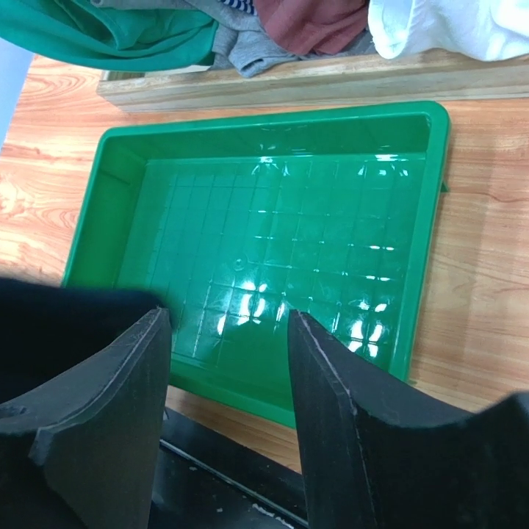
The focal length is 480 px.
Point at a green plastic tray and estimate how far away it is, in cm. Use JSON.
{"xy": [272, 231], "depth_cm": 45.2}
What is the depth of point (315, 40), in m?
0.397
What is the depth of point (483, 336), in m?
0.336
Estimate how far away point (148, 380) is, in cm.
10.9
